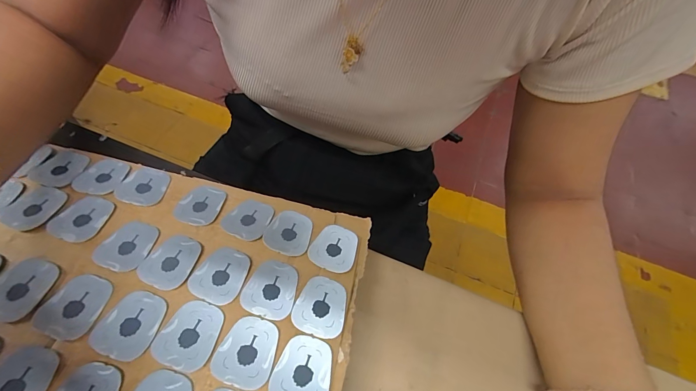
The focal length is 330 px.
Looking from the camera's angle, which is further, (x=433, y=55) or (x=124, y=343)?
(x=433, y=55)

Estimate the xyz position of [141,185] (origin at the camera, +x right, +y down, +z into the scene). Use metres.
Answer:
(-0.169, -0.008, 0.270)

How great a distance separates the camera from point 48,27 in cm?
25.9

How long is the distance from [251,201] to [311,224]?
55mm

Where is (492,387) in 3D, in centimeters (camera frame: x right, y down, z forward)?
(10.5, 13.9, 24.0)

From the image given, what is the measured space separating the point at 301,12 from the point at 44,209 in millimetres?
238

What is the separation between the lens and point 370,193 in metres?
0.421

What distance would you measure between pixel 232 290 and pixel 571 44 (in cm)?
27.0

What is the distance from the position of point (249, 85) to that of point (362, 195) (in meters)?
0.192

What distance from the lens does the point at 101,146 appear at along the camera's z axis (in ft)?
0.995

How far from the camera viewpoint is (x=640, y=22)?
0.187m

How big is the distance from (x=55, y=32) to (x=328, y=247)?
277 millimetres

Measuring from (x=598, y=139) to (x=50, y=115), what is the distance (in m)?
0.420

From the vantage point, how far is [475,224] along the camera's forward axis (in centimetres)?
118.5

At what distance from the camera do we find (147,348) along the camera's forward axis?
0.194 meters

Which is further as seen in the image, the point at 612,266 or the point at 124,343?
the point at 612,266

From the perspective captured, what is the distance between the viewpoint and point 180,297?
215 millimetres

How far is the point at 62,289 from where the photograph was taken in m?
0.212

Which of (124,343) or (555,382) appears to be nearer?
(124,343)

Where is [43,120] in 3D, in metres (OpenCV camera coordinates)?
(-0.223, -0.055, 0.242)

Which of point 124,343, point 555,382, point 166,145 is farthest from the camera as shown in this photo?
point 166,145

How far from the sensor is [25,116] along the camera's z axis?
0.226 m

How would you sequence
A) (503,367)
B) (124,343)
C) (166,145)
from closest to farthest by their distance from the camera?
(124,343), (503,367), (166,145)
